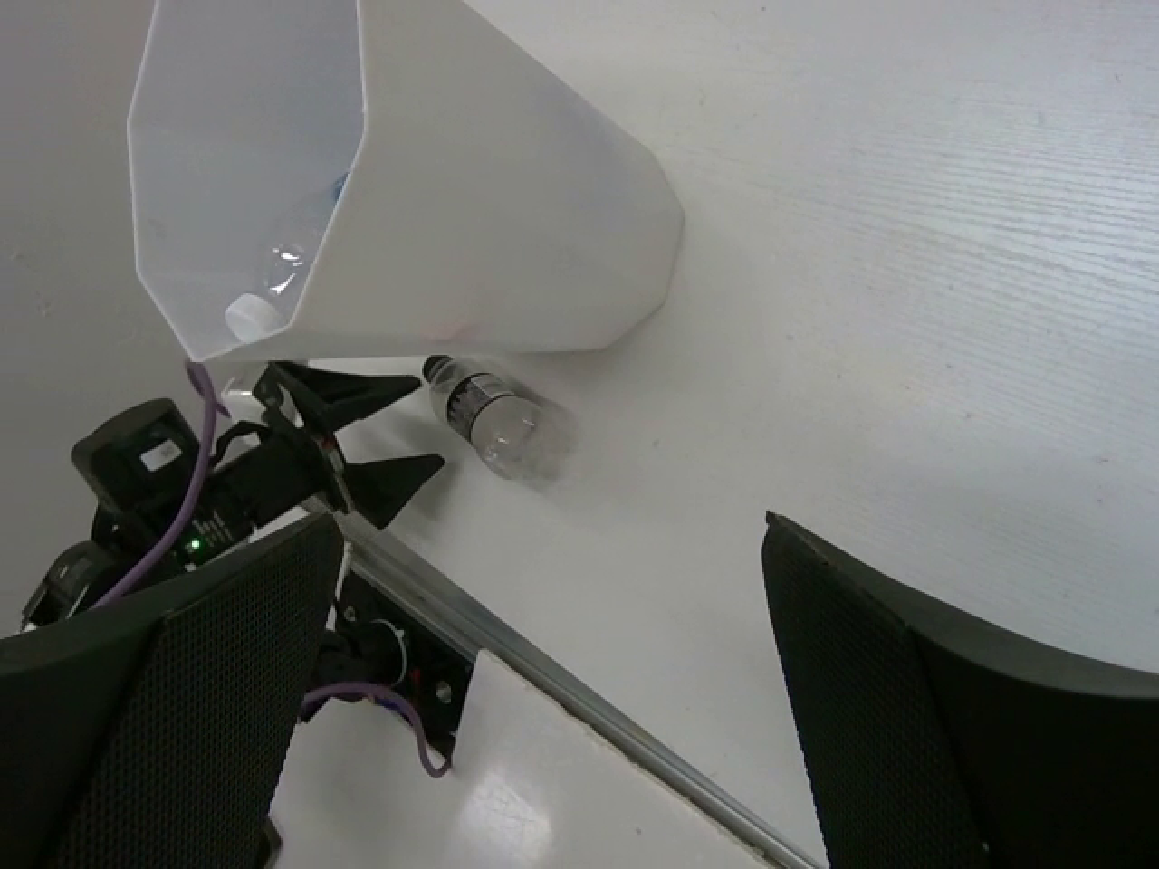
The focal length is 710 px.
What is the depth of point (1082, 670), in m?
0.072
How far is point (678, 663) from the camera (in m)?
0.512
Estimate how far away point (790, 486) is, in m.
0.458
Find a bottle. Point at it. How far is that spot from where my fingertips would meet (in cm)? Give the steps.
Where the fingertips would meet: at (549, 524), depth ≈ 14.9 cm
Bottle: at (513, 433), depth ≈ 55.0 cm
Forward = object depth - fingertip depth = 55.0 - 14.9 = 40.1 cm
Right of the fingertips ≈ -4.5 cm
Down from the fingertips ≈ -2.6 cm
Straight-line distance = √(forward² + right² + down²) = √(40.1² + (-4.5)² + (-2.6)²) = 40.4 cm
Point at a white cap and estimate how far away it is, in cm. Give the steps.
Location: (250, 317)
Opposite edges: (236, 336), (270, 303)
Span in the image = √((270 - 236)² + (336 - 303)²) = 47 px
Real span ≈ 2.5 cm
Depth = focal length · real span / span in the image = 710 · 2.5 / 47 = 37.8 cm
